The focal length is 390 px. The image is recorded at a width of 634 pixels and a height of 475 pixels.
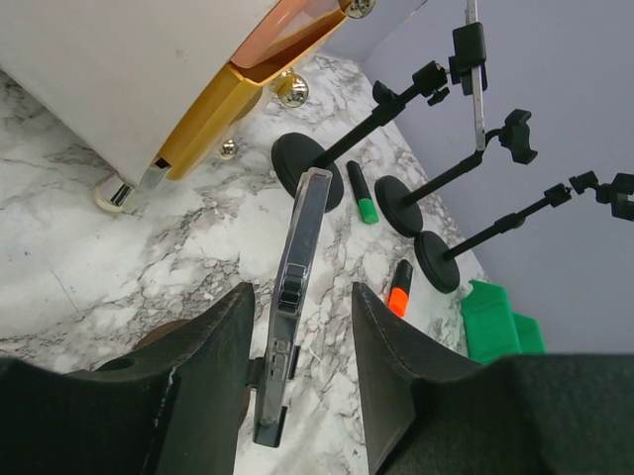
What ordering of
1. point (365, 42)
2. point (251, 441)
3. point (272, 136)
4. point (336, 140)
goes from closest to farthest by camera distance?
point (251, 441)
point (272, 136)
point (336, 140)
point (365, 42)

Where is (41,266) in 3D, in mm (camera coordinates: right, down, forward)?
(-173, 15, 238)

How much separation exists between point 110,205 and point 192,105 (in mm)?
138

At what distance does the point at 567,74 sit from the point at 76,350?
2.749ft

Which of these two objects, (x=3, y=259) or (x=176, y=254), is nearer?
(x=3, y=259)

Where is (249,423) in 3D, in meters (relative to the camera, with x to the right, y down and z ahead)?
(-0.054, 0.136, 0.290)

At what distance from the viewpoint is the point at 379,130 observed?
2.497ft

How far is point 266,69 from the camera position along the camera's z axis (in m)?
0.187

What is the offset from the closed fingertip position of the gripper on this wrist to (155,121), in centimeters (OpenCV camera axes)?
(-7.3, -7.8, 3.8)

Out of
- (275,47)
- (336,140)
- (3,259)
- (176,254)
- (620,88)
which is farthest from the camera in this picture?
(620,88)

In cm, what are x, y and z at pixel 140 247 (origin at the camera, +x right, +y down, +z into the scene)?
(-13.6, 0.4, 29.2)

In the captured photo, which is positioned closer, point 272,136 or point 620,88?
point 272,136

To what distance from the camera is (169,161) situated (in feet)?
0.687

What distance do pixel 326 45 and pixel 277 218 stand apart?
46.0cm

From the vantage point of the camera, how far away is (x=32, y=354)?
0.216m

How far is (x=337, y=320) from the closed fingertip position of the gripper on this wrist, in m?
0.275

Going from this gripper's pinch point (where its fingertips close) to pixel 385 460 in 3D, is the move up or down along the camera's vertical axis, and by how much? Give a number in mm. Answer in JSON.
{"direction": "down", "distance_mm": 25}

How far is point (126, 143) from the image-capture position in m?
0.205

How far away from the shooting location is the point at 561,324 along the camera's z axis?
0.808 meters

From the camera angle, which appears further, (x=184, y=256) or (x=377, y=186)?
(x=377, y=186)

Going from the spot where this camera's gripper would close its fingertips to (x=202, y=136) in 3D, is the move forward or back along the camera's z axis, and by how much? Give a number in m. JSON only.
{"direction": "forward", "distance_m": 0.041}

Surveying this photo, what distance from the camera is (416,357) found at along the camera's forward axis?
0.254 feet

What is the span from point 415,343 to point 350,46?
2.660 feet

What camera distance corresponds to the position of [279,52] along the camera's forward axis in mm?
203

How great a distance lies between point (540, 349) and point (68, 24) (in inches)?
27.72

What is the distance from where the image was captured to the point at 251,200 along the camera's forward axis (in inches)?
15.91

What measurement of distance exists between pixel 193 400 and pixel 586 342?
3.066 feet
